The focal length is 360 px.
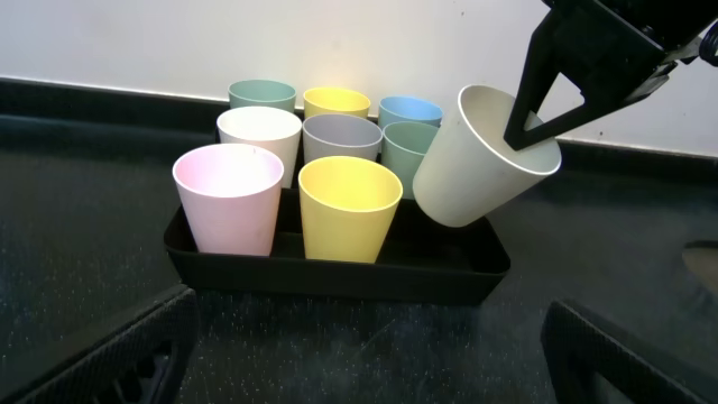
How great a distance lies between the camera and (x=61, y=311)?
24.8 centimetres

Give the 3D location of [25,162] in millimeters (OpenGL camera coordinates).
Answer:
(-359, 44, -394)

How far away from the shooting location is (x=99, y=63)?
48.9cm

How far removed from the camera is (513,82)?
0.524 m

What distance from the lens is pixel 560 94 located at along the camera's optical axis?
53.8cm

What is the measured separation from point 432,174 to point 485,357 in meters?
0.138

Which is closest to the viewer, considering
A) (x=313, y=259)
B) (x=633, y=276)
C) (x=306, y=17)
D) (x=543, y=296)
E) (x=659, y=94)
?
(x=313, y=259)

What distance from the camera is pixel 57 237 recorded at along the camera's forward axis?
0.306 m

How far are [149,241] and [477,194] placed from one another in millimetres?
275

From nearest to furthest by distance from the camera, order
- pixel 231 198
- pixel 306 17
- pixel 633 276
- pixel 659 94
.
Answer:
pixel 231 198
pixel 633 276
pixel 306 17
pixel 659 94

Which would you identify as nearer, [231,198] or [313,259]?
[231,198]

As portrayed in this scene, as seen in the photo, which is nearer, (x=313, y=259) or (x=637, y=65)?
(x=637, y=65)

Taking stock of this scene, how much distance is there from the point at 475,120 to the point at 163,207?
0.987 feet

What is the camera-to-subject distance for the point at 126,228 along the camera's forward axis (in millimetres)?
327

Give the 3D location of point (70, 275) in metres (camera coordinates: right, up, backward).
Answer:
(-0.216, -0.056, -0.275)

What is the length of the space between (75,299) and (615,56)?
1.188 ft

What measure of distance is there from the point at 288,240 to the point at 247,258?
83 mm

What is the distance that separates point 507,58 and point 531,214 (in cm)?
22.6

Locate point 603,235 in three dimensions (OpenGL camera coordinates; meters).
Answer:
(0.296, -0.038, -0.426)

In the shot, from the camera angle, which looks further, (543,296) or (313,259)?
(543,296)

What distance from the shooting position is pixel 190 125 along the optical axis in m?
0.507

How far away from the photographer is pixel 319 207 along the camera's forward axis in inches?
9.66

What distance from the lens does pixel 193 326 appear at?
0.316 feet
